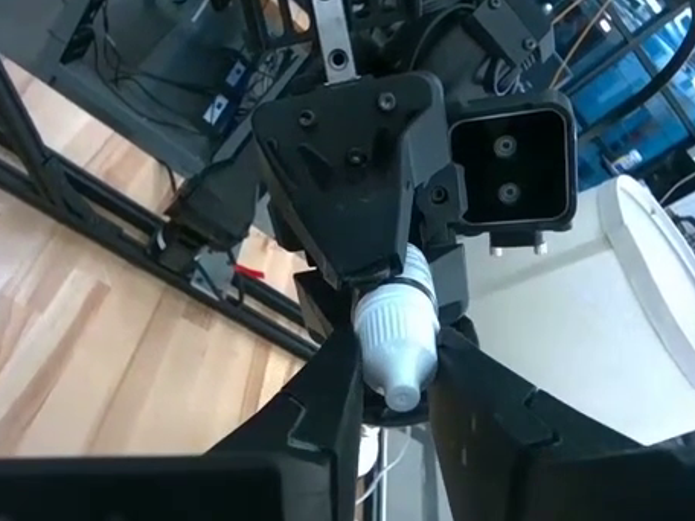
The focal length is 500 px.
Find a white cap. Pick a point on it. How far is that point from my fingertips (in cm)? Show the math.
Where the fingertips would meet: at (402, 356), depth ≈ 10.9 cm
White cap: at (397, 337), depth ≈ 9.8 cm
Forward = object depth - fingertip depth = 9.8 - 10.9 = -1.1 cm
Right of the fingertips ≈ -0.2 cm
Down from the fingertips ≈ -0.6 cm
Total distance = √(forward² + right² + down²) = √((-1.1)² + (-0.2)² + (-0.6)²) = 1.3 cm
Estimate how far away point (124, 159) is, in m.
0.673
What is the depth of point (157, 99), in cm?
182.5
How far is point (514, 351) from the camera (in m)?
0.413
